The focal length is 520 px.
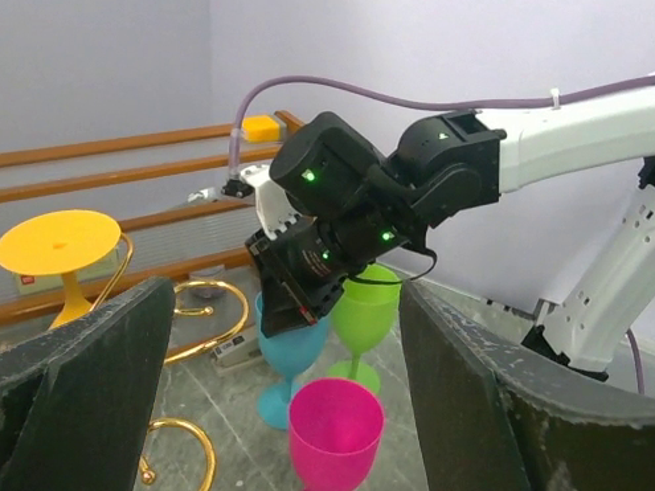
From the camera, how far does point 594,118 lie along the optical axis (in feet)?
1.309

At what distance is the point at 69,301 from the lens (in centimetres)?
34.5

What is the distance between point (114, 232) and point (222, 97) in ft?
2.482

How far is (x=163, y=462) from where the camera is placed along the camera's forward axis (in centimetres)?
57.7

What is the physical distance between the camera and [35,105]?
73.8cm

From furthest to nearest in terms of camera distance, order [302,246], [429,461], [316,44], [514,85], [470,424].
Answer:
1. [316,44]
2. [514,85]
3. [302,246]
4. [429,461]
5. [470,424]

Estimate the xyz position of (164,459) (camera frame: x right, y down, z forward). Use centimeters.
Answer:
(-18.4, 24.1, 58.0)

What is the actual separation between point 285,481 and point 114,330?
524 millimetres

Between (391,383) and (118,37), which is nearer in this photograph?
(391,383)

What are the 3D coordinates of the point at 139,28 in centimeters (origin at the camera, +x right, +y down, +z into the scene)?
(-31.6, -36.4, 84.2)

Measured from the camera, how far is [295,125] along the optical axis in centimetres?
64.4

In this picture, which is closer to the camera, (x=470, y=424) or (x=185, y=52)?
(x=470, y=424)

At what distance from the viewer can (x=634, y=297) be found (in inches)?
20.39

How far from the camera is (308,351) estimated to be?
1.889 feet

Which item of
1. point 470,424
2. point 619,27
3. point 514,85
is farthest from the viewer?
point 514,85

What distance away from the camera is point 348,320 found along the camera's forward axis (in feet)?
1.990

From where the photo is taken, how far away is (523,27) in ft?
2.376

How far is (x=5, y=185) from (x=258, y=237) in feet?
0.886

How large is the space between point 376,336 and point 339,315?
0.053 metres

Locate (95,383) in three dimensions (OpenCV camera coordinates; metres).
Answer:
(-0.045, 0.027, 0.099)

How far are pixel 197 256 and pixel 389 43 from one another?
0.458 meters

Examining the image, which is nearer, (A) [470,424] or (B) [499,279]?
(A) [470,424]

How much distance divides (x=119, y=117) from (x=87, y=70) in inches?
4.00
